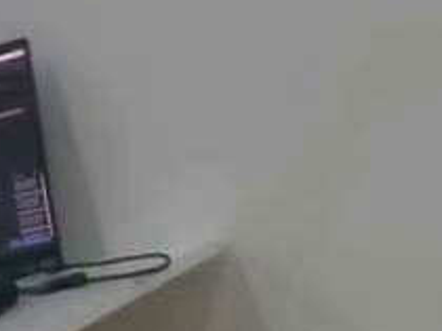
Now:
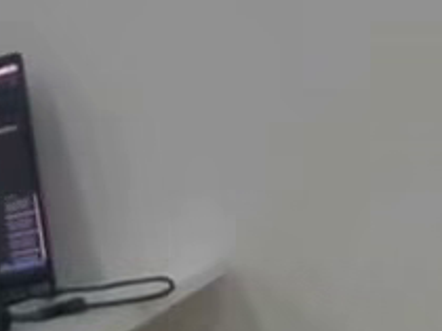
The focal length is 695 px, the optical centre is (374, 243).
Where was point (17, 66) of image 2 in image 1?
[24, 51]
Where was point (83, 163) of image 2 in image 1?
[87, 144]
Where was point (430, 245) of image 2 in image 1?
[418, 224]
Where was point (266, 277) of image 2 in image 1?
[262, 254]
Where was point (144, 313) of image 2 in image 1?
[141, 287]
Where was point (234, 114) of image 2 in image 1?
[231, 97]
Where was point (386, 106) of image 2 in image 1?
[376, 90]
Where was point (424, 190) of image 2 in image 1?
[412, 171]
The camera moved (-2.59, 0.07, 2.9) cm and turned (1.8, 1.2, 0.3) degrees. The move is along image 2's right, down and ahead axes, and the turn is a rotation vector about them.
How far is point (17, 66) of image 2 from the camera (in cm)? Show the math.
In image 1: (24, 51)
Lens distortion: small
Corrected for the turn = (24, 51) rotated by (-1.8, -1.2, -0.3) degrees = (8, 74)
Shift in x = 8 - 17 = -9 px, too small to triangulate
Depth ~ 72.9 cm
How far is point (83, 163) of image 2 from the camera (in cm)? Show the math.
In image 1: (87, 144)
Lens distortion: small
Corrected for the turn = (87, 144) rotated by (-1.8, -1.2, -0.3) degrees = (71, 167)
Shift in x = 71 - 83 = -12 px
Pixels from centre = 71 - 374 = -303 px
Depth = (focal length * move right - pixels from centre * move ahead) / shift = (695 * (-2.59) - (-303) * 2.9) / (-12) = (-1800.05 - (-878.7)) / (-12) = -921.35 / (-12) = 76.8 cm
